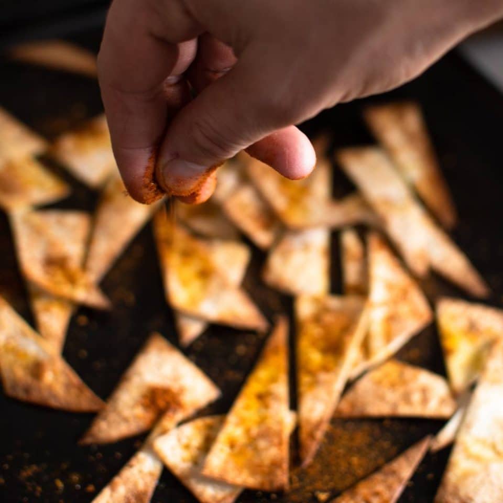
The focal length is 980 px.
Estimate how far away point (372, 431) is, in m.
0.369
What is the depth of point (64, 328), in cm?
39.0
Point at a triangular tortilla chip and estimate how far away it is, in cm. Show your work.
Pixel: (258, 423)
Endpoints: (242, 484), (284, 318)
Size in the image = √((284 - 242)² + (484 - 318)²) = 171 px
Real size ≈ 6.3 cm
Distance = focal length · real size / size in the image = 980 · 6.3 / 171 = 36.1 cm
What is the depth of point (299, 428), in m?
0.364
